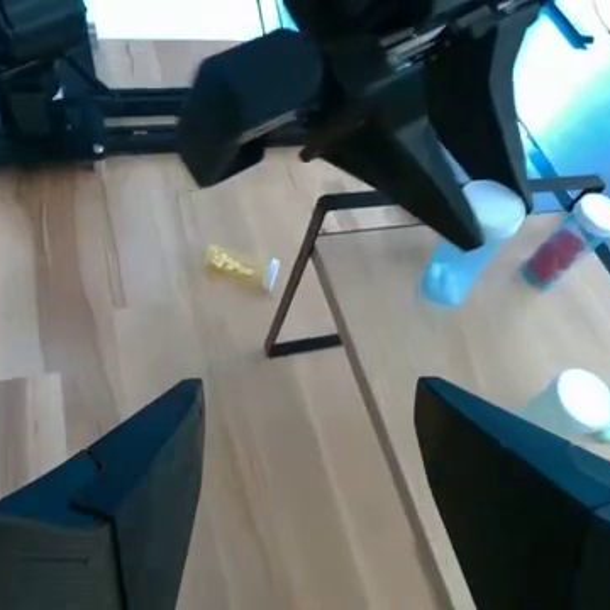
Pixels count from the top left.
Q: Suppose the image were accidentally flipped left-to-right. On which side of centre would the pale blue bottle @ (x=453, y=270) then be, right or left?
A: Left.
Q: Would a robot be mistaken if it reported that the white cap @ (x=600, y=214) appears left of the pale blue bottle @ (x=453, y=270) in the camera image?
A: Yes.
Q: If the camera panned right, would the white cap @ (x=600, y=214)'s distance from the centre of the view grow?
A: No.
